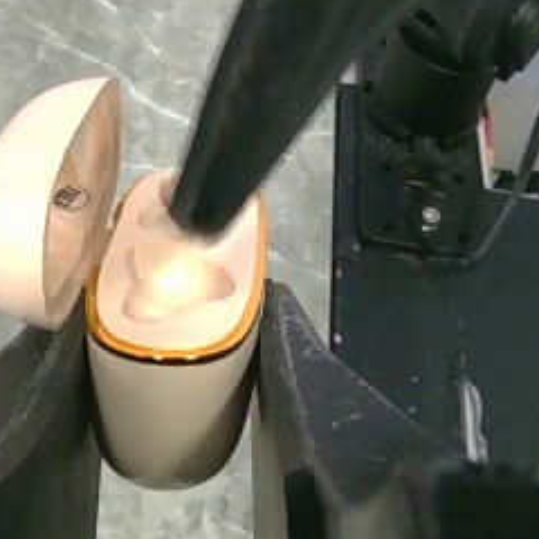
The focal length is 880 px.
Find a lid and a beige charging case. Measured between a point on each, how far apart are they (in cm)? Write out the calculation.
Lid: at (41, 187), depth ~ 10.7 cm
Beige charging case: at (171, 299), depth ~ 11.5 cm
Offset across the image ~ 2.1 cm
Depth offset = 11.5 - 10.7 = 0.8 cm
Total distance = sqrt(offset across the image**2 + depth offset**2) = sqrt(2.1**2 + 0.8**2) = 2.2 cm
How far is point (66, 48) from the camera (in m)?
0.518
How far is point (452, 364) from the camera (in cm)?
41.8
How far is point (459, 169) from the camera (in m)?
0.487
